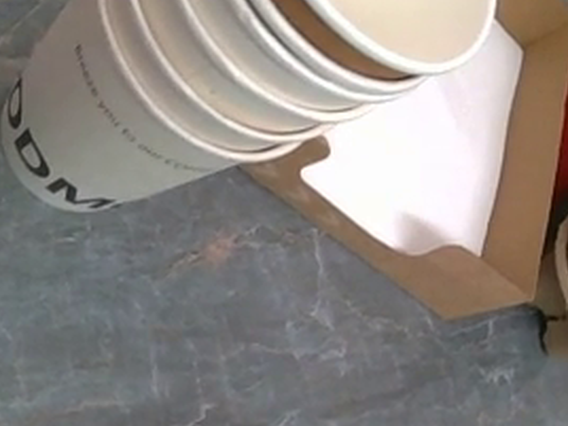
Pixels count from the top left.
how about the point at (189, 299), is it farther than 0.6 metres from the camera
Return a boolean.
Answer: False
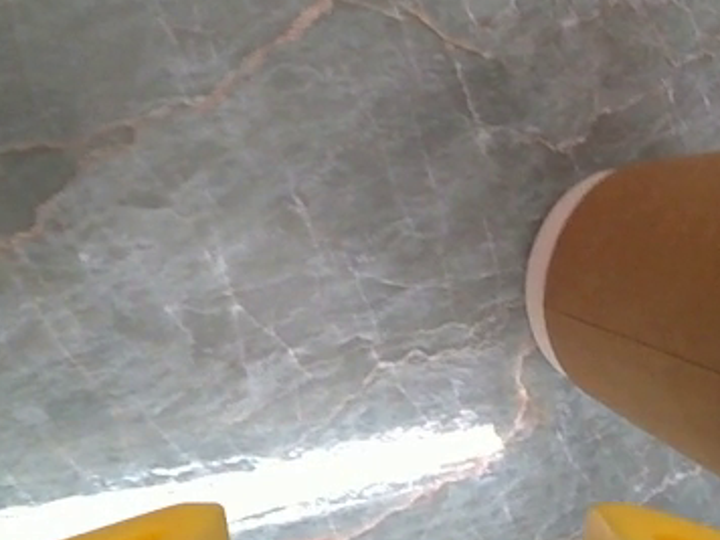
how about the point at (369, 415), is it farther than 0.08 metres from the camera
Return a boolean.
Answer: True
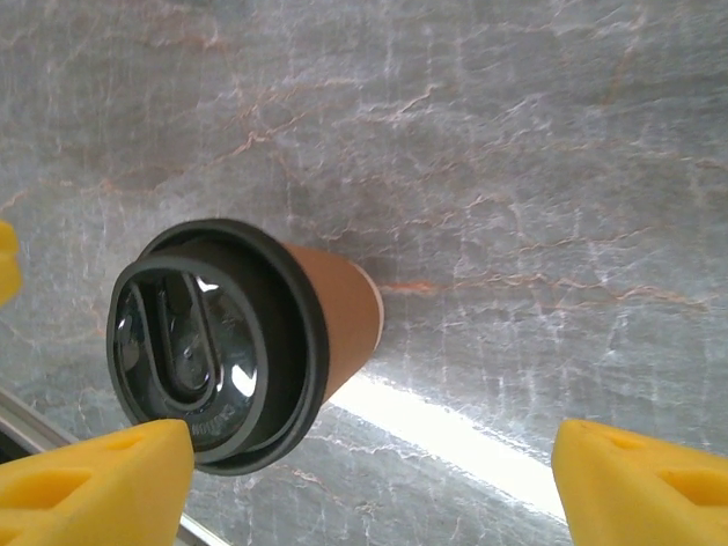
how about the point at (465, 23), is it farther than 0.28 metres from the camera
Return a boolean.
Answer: False
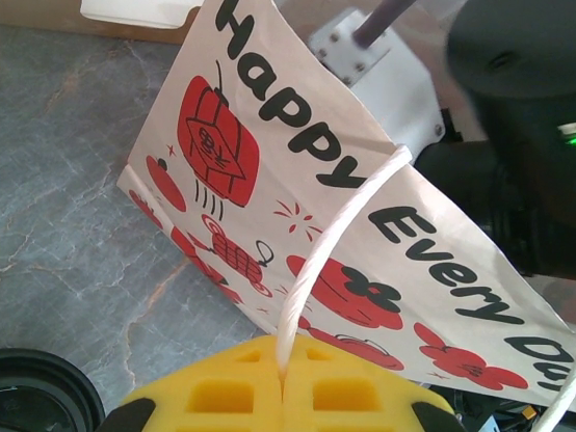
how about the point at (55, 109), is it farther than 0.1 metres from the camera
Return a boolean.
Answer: True
